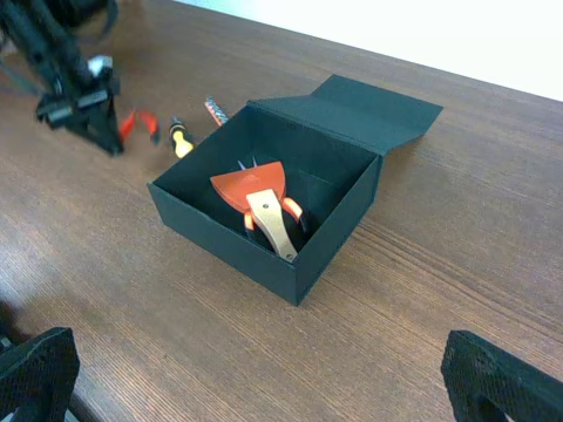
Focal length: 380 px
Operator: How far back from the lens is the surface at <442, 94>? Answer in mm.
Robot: Looks like 649 mm.
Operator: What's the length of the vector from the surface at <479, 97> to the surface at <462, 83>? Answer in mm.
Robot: roughly 46 mm
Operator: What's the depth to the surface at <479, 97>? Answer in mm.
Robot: Somewhere near 637 mm.
